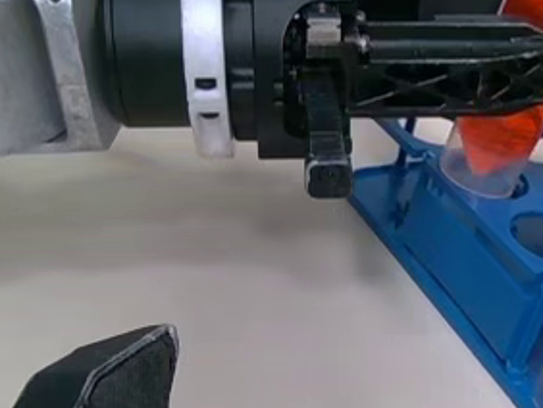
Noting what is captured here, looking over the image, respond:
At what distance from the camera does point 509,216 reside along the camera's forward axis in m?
0.240

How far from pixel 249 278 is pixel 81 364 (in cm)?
18.9

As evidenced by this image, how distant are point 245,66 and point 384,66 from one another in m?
0.036

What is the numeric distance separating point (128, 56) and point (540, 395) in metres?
0.155

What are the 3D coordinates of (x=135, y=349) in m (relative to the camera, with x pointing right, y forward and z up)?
(-0.016, 0.089, -0.017)

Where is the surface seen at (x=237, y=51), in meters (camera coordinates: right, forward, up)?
(-0.008, 0.206, 0.039)

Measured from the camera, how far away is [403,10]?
0.802ft

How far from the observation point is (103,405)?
7.5 cm

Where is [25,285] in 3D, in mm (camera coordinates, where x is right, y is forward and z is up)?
(-78, 249, -27)

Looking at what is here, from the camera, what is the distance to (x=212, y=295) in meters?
0.257

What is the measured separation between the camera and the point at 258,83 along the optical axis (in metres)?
0.208

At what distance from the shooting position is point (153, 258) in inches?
10.54

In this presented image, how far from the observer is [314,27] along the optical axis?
0.199 meters

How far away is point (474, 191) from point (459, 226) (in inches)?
0.49

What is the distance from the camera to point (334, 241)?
0.963 ft

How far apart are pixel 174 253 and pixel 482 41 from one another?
0.127 meters

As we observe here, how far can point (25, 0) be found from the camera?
196mm

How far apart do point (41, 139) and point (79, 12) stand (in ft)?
0.124
